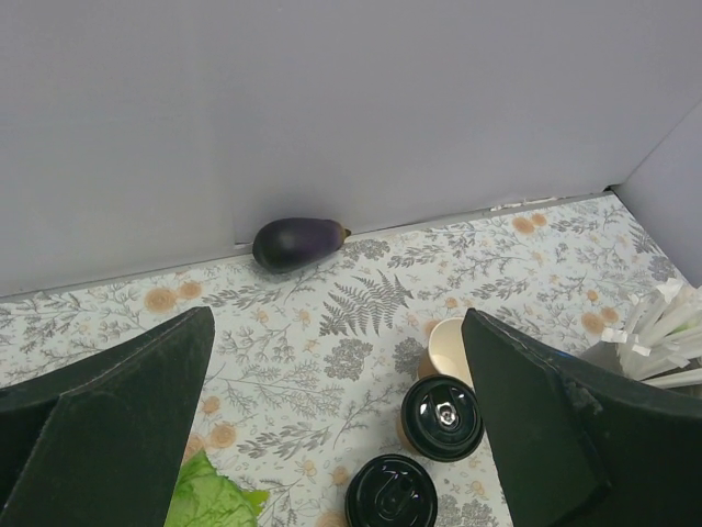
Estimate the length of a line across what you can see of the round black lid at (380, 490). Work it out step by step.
True size ≈ 9.0 cm
Opposite edges: (348, 490), (434, 490)
Size in pixels = 434 − 348 = 86 px
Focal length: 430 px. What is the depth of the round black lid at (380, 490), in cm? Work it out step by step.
Distance from the camera = focal length × true size / size in pixels = 430 × 9.0 / 86 = 45.0 cm
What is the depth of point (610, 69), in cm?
59.7
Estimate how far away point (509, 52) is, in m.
0.513
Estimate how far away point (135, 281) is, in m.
0.589
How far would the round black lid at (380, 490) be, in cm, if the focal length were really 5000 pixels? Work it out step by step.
Distance from the camera = focal length × true size / size in pixels = 5000 × 9.0 / 86 = 523.3 cm
